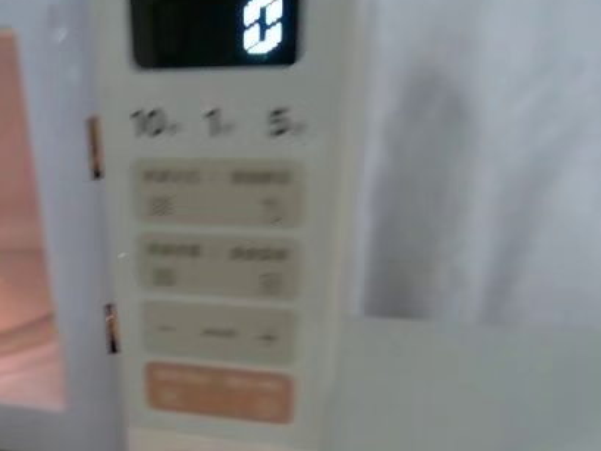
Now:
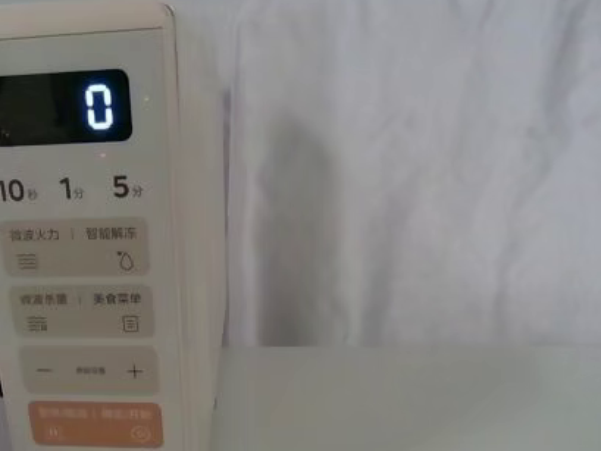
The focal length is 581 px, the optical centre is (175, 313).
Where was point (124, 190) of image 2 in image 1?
[281, 127]
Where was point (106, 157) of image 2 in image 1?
[265, 86]
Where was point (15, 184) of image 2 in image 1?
[154, 116]
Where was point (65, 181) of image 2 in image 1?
[213, 114]
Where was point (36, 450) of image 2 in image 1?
[148, 414]
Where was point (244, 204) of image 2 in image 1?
[363, 161]
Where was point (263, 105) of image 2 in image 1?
[397, 48]
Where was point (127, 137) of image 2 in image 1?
[292, 62]
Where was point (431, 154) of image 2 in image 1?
[592, 111]
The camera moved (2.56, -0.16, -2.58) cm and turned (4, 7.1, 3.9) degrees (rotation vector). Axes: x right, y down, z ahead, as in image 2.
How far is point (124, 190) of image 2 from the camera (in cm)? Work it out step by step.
Match in image 1: (281, 127)
Lens distortion: small
Corrected for the turn = (281, 127) rotated by (-4, -7.1, -3.9) degrees = (196, 169)
Parallax in x = 196 - 124 = 72 px
Pixels from centre = 196 - 175 = 21 px
Depth = (focal length * move right - pixels from centre * move ahead) / parallax = (581 * 2.56 - 21 * (-2.58)) / 72 = (1487.36 - (-54.18)) / 72 = 1541.54 / 72 = 21.4 cm
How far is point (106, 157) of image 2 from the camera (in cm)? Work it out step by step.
Match in image 1: (265, 86)
Lens distortion: small
Corrected for the turn = (265, 86) rotated by (-4, -7.1, -3.9) degrees = (177, 131)
Parallax in x = 177 - 106 = 71 px
Pixels from centre = 177 - 175 = 2 px
Depth = (focal length * move right - pixels from centre * move ahead) / parallax = (581 * 2.56 - 2 * (-2.58)) / 71 = (1487.36 - (-5.16)) / 71 = 1492.52 / 71 = 21.0 cm
